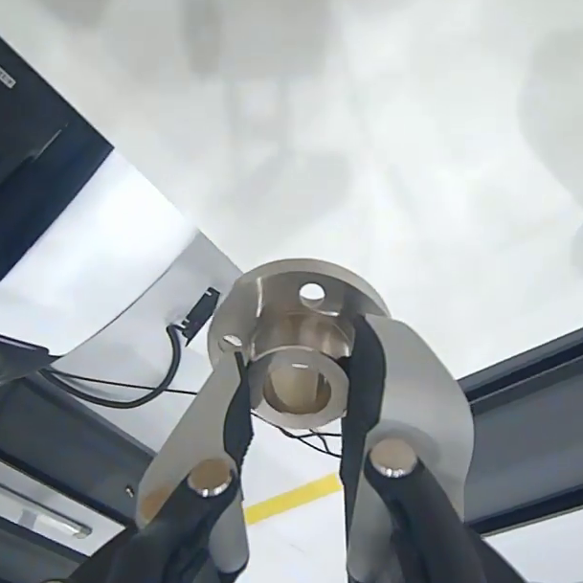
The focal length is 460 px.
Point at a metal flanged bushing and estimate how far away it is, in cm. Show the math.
Location: (291, 313)
Edges: (220, 306), (339, 359)
Apparent size = sqrt((339 - 220)**2 + (359 - 306)**2) = 130 px
Real size ~ 3.5 cm
Depth = focal length * real size / apparent size = 460 * 3.5 / 130 = 12.4 cm
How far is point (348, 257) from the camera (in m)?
0.303
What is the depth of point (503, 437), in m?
0.763
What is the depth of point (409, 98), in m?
0.233
